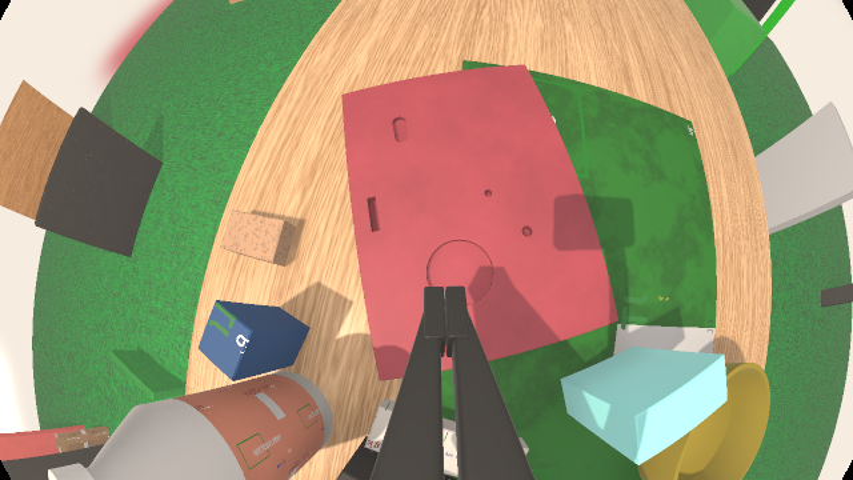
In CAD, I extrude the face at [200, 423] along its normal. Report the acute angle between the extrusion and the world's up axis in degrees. 90 deg
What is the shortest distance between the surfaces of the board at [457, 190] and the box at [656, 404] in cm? 2.3 centimetres
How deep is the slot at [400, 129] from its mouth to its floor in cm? 0.4 centimetres
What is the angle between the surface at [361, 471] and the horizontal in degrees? 90 deg
